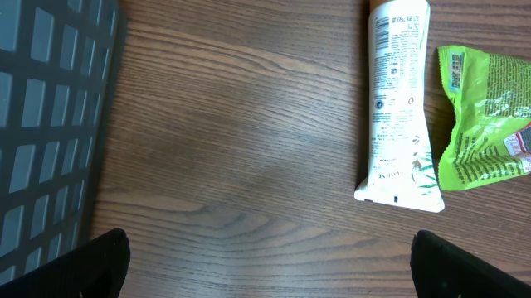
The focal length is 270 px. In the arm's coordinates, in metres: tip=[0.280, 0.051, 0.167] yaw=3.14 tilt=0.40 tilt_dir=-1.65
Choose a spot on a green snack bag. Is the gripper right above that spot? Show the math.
Green snack bag: at (485, 158)
Spot straight below the gripper: (260, 173)
Offset right in the picture ≈ 0.215 m
Offset up in the picture ≈ 0.018 m
Picture right, in the arm's axes = (cos(yaw), sin(yaw)) = (cos(3.14), sin(3.14)) = (-1.000, 0.002)
Picture up, in the arm's axes = (-sin(yaw), cos(yaw)) = (-0.002, -1.000)
Move = offset right × picture right + offset up × picture up = 0.215 × (-1.000, 0.002) + 0.018 × (-0.002, -1.000) = (-0.215, -0.018) m
Target = tip + move = (0.280, 0.051) + (-0.215, -0.018) = (0.065, 0.033) m
Distance to move = √((-0.215)² + (-0.018)²) = 0.216 m
Lined up (within 0.02 m)? 0.216 ≥ 0.02, so no
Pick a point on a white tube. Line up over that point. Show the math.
White tube: at (401, 185)
Spot straight below the gripper: (260, 173)
Offset right in the picture ≈ 0.125 m
Offset up in the picture ≈ -0.005 m
Picture right, in the arm's axes = (cos(yaw), sin(yaw)) = (cos(3.14), sin(3.14)) = (-1.000, 0.002)
Picture up, in the arm's axes = (-sin(yaw), cos(yaw)) = (-0.002, -1.000)
Move = offset right × picture right + offset up × picture up = 0.125 × (-1.000, 0.002) + (-0.005) × (-0.002, -1.000) = (-0.125, 0.005) m
Target = tip + move = (0.280, 0.051) + (-0.125, 0.005) = (0.155, 0.056) m
Distance to move = √((-0.125)² + 0.005²) = 0.125 m
Already lined up (within 0.02 m)? 0.125 ≥ 0.02, so no
